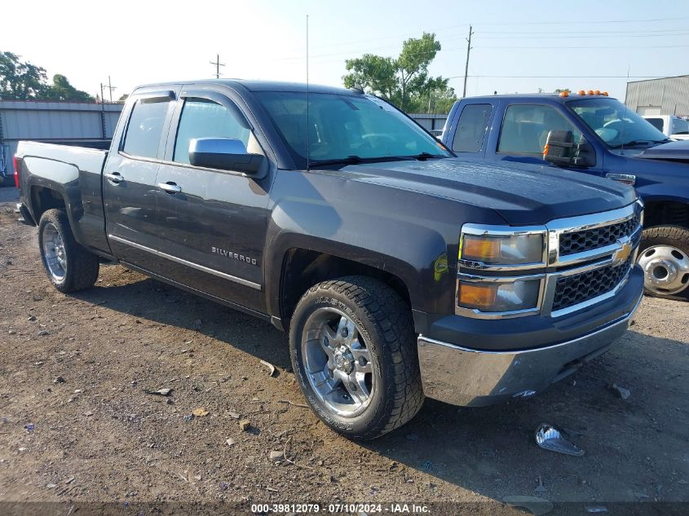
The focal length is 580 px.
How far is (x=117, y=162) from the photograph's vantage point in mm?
4574

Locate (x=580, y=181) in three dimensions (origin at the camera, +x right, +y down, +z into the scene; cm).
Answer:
(134, -44, 330)

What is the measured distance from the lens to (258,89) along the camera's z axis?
3.82 m

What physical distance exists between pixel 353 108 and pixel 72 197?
265 cm

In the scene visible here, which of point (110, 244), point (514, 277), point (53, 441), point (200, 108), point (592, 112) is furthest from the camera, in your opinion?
point (592, 112)

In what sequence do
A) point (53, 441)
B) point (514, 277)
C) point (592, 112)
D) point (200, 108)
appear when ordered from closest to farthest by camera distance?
point (514, 277), point (53, 441), point (200, 108), point (592, 112)

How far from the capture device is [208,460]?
2928 millimetres

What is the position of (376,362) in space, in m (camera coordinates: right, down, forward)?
(0.15, 0.51, 2.81)

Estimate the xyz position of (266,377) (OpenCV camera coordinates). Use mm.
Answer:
(-527, 801, 3893)

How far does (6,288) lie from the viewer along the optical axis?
19.3 feet

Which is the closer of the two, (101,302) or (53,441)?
(53,441)

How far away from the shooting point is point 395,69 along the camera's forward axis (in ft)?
172

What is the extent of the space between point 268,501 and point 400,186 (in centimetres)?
161

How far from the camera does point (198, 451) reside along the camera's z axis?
301 centimetres

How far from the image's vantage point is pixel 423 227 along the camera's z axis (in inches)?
104

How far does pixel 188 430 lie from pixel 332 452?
822mm

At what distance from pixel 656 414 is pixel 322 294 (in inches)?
84.2

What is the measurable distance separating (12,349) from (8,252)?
3817 mm

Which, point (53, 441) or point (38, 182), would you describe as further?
point (38, 182)

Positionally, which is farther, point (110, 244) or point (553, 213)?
point (110, 244)

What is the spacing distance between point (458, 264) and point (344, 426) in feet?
3.68

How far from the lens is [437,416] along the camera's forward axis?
3395 millimetres

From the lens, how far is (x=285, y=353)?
14.0 feet
